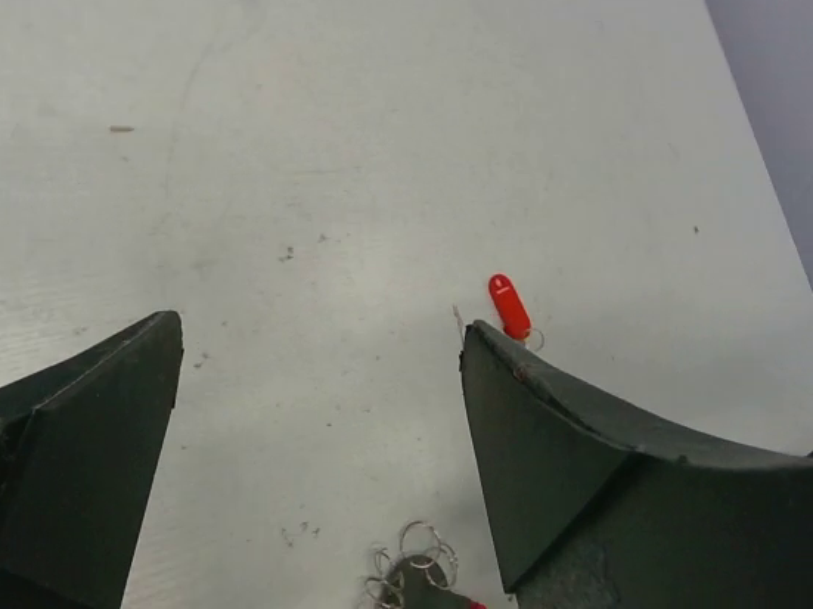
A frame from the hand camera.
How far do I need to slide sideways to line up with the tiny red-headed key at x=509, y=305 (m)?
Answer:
0.12 m right
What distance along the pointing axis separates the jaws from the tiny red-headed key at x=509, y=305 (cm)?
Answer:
15 cm
